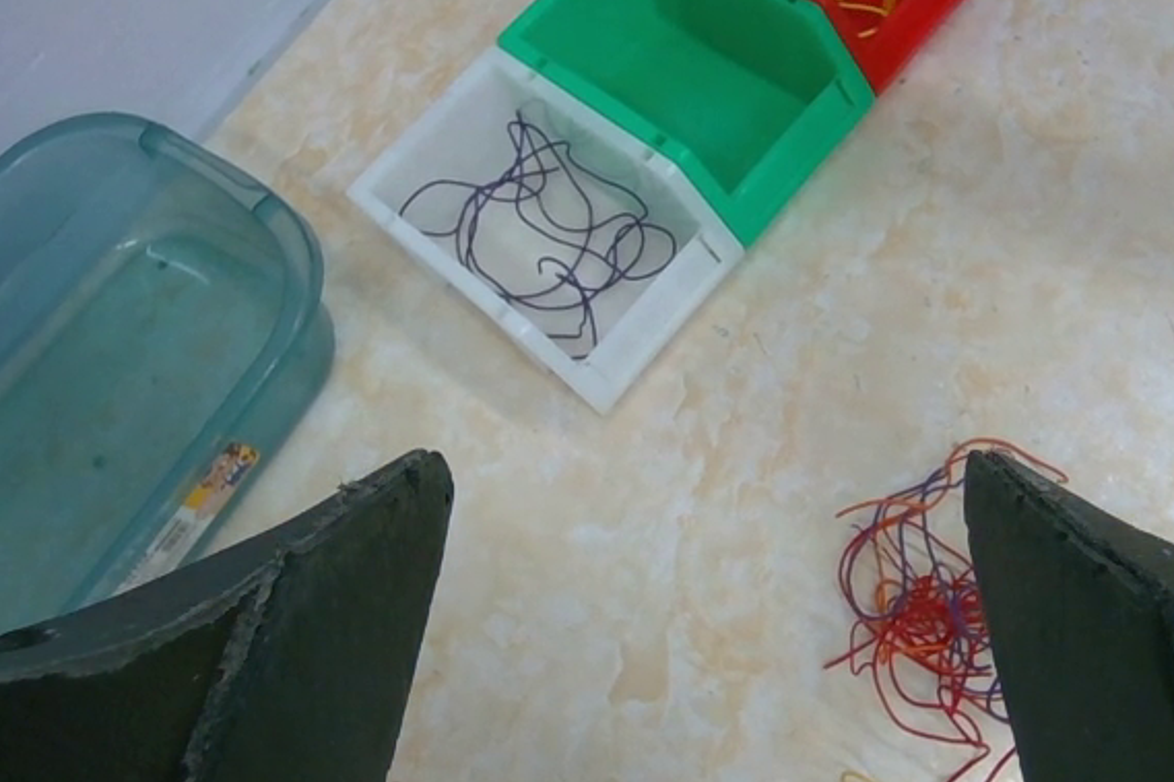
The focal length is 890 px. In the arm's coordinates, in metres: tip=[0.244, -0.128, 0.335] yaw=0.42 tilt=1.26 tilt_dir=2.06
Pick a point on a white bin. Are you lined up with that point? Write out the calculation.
White bin: pixel (516, 248)
Going straight down, the gripper lands at: (838, 641)
Error right in the image ≈ -0.181 m
Error up in the image ≈ 0.228 m
Image right, in the arm's axes = (cos(yaw), sin(yaw)) = (cos(0.42), sin(0.42)) = (0.913, 0.408)
Image up, in the arm's axes = (-sin(yaw), cos(yaw)) = (-0.408, 0.913)
Move = error right × image right + error up × image up = -0.181 × (0.913, 0.408) + 0.228 × (-0.408, 0.913) = (-0.258, 0.134) m
Target = tip + move = (0.244, -0.128) + (-0.258, 0.134) = (-0.014, 0.006) m
Length of the move = √((-0.258)² + 0.134²) = 0.291 m
Lined up (within 0.02 m)? 0.291 ≥ 0.02, so no
